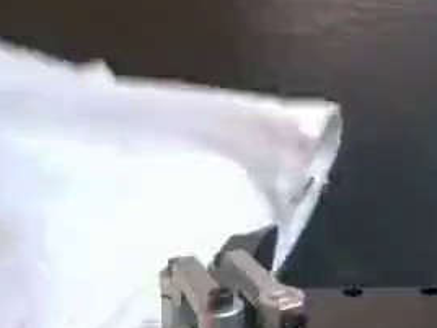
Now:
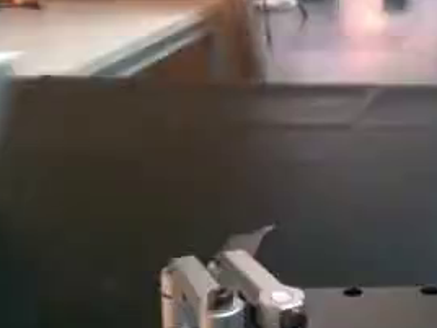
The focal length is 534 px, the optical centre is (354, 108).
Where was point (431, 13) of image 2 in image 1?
out of view
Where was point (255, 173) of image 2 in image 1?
[229, 41]
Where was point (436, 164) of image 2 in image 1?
out of view
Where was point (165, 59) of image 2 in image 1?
out of view
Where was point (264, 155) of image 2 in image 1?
[243, 24]
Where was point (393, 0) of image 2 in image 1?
out of view
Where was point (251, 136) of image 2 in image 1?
[231, 3]
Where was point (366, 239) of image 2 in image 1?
[353, 124]
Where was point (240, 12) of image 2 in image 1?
out of view
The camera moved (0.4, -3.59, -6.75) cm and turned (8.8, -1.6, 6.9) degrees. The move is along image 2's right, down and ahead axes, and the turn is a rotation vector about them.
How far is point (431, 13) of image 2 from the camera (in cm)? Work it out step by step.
In image 1: out of view, so can't triangulate
Depth ≈ 446.6 cm
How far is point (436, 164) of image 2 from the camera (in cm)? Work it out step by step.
In image 1: out of view, so can't triangulate
Depth ≈ 46.6 cm
